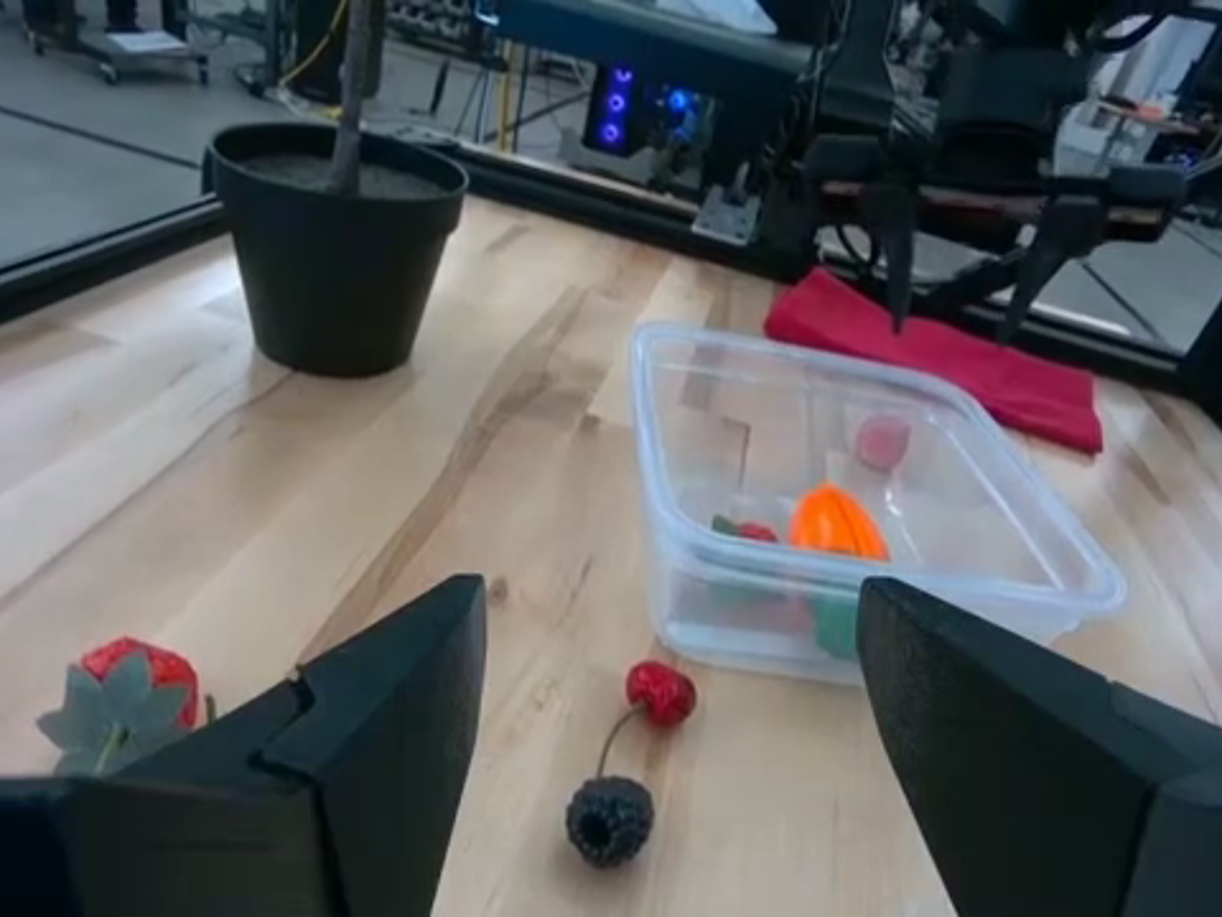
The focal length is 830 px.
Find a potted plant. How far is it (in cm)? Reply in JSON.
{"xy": [342, 199], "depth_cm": 35.3}
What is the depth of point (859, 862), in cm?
24.3
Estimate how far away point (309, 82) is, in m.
3.037
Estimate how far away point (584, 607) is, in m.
0.317
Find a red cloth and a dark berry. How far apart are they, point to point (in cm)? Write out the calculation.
Red cloth: at (1032, 390), depth ≈ 60.6 cm
Dark berry: at (612, 811), depth ≈ 22.7 cm
Difference across the image ≈ 35.0 cm
Depth difference = 60.6 − 22.7 = 37.9 cm
Straight-line distance = √(difference across the image² + depth difference²) = √(35.0² + 37.9²) = 51.6 cm
